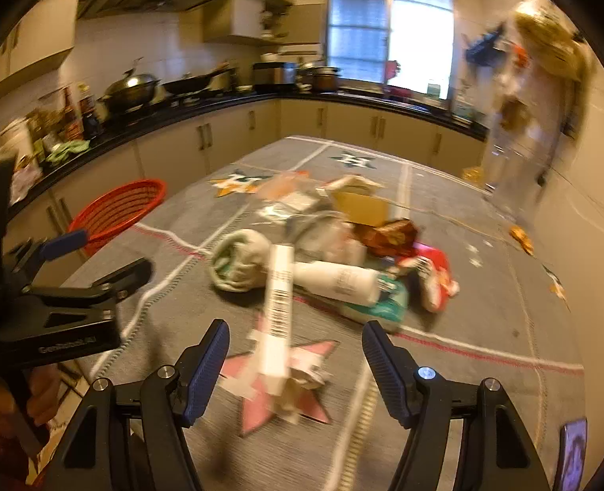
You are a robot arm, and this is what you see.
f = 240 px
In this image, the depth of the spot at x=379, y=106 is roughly 4.3 ft.
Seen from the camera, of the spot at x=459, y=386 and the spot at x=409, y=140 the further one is the spot at x=409, y=140.
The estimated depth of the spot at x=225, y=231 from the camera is 1.0 ft.
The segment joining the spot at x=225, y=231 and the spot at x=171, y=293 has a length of 0.4 ft.
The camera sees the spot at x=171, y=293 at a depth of 0.7 ft.
